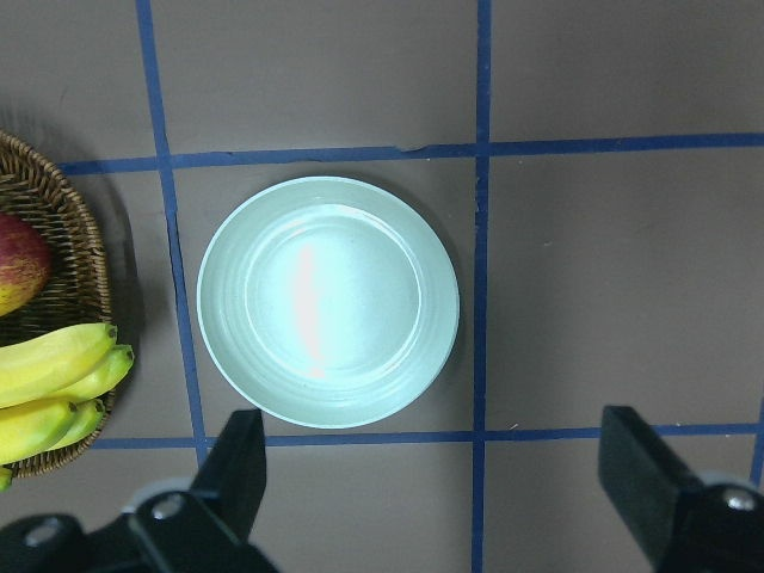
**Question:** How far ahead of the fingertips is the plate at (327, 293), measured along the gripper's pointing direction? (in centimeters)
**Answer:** 27.7 cm.

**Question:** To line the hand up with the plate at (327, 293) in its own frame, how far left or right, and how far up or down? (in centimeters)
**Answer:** Left: 6.8 cm and down: 2.5 cm.

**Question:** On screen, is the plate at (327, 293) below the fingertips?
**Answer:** No.

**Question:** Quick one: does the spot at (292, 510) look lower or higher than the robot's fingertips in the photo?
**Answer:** Lower.

